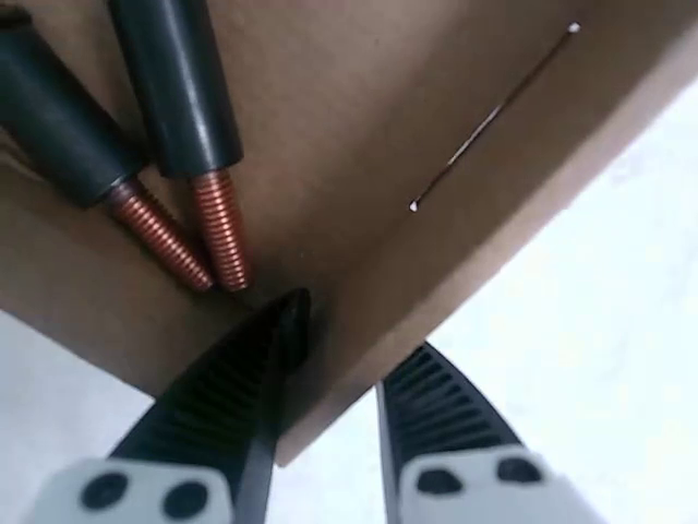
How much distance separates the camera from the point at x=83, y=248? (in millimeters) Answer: ~120 millimeters
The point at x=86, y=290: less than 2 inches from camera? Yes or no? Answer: No
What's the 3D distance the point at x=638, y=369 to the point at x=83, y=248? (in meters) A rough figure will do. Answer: ~0.16 meters
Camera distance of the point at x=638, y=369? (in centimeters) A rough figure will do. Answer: ~15 centimeters
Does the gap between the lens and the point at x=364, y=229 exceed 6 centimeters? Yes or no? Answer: Yes
